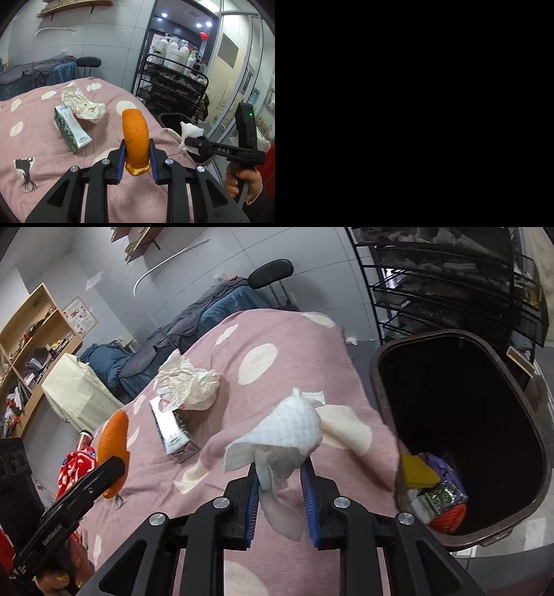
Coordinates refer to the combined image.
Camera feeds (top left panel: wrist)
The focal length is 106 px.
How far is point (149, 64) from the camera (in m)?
0.715
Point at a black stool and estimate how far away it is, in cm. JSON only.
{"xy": [88, 62], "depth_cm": 102.6}
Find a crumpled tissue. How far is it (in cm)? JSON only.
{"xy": [80, 102], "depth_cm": 26.8}
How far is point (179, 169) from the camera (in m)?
0.064
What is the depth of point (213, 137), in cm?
112.4
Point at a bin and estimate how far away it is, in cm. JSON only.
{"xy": [164, 116], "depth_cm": 48.9}
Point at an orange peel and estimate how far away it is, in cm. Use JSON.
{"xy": [136, 135], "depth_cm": 10.8}
